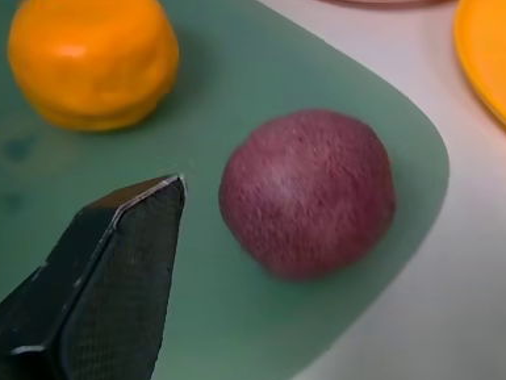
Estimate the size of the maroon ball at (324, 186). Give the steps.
Physical size: about 6.2 cm
Edges: (228, 227), (389, 159)
Size in pixels = sqrt((389 - 228)^2 + (227 - 159)^2) = 175 px
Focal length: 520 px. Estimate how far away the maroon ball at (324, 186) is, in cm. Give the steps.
Distance = focal length * physical size / size in pixels = 520 * 6.2 / 175 = 18.4 cm
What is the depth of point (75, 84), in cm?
20.7
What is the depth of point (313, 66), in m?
0.29
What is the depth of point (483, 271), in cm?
20.7
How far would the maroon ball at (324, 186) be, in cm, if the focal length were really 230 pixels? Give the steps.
Distance = focal length * physical size / size in pixels = 230 * 6.2 / 175 = 8.1 cm
